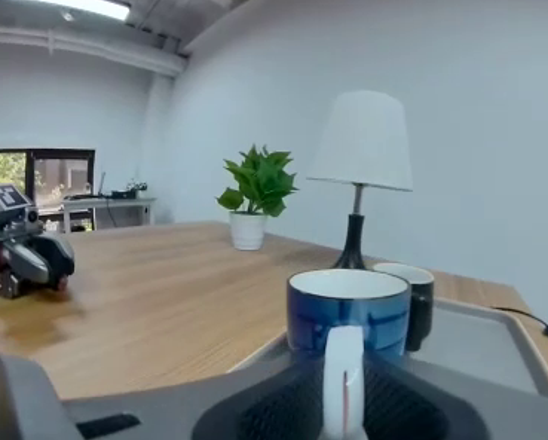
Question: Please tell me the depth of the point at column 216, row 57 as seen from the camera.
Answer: 212.7 cm

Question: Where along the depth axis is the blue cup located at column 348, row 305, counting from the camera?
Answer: 10.3 cm

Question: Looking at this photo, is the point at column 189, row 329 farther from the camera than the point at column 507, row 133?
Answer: no

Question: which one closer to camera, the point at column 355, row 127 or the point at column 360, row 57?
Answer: the point at column 355, row 127

